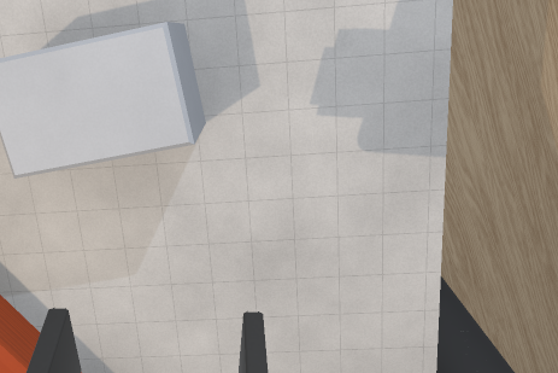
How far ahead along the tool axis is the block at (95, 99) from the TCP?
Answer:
8.3 cm
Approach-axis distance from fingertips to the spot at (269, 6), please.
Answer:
13.1 cm
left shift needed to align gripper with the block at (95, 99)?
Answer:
yes
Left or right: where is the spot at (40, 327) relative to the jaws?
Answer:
left
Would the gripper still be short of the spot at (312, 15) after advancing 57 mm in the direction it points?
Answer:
yes
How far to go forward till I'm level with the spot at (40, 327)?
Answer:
9.1 cm
